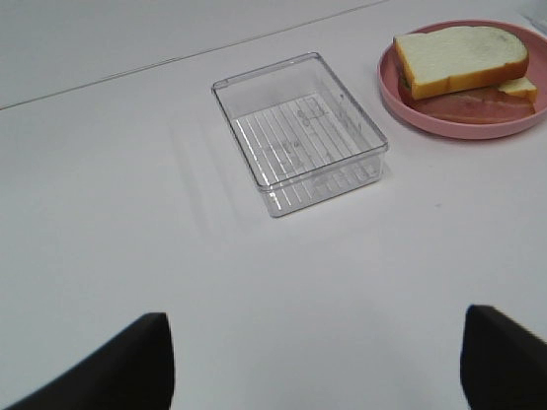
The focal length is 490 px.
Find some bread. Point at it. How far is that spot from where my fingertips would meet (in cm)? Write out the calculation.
Where the fingertips would meet: at (313, 342), depth ~ 12.1 cm
Bread: at (455, 58), depth ~ 53.4 cm
Forward = object depth - fingertip depth = 53.4 - 12.1 = 41.3 cm
Right of the fingertips ~ 15.4 cm
Down from the fingertips ~ -20.2 cm
Straight-line distance = sqrt(forward**2 + right**2 + down**2) = sqrt(41.3**2 + 15.4**2 + (-20.2)**2) = 48.5 cm
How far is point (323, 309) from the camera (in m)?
0.406
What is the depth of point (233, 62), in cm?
66.9
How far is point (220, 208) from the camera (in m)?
0.493
